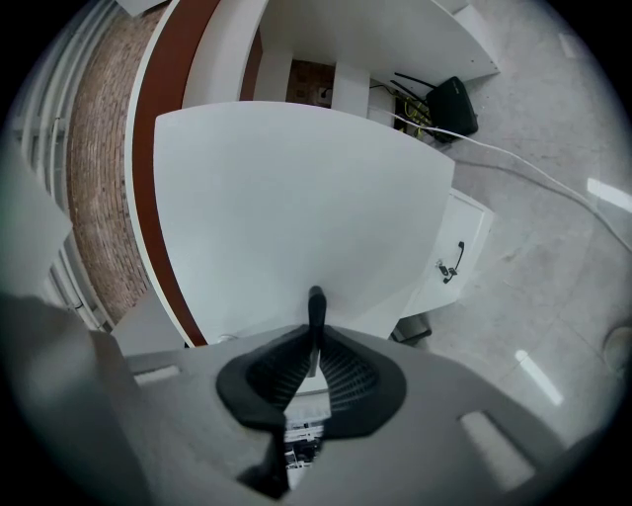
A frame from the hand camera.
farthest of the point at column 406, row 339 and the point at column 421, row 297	point at column 406, row 339
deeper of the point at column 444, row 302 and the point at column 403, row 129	point at column 403, row 129
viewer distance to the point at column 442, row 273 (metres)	0.286
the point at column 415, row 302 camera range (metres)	0.340
